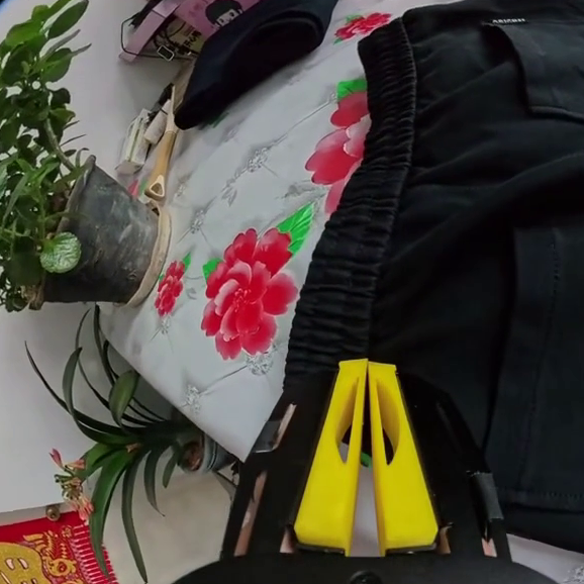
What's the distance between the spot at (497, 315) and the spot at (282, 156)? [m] That's roughly 0.228m.
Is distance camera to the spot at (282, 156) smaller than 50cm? Yes.
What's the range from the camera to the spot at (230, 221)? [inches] 11.2in, roughly.
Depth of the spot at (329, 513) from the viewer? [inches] It's roughly 2.1in from the lens.
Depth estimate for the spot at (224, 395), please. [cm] Approximately 22.5cm.
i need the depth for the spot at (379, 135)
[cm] Estimated at 19.5cm.
